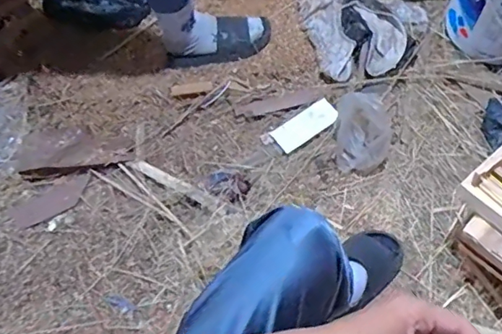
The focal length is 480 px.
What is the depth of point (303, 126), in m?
1.150
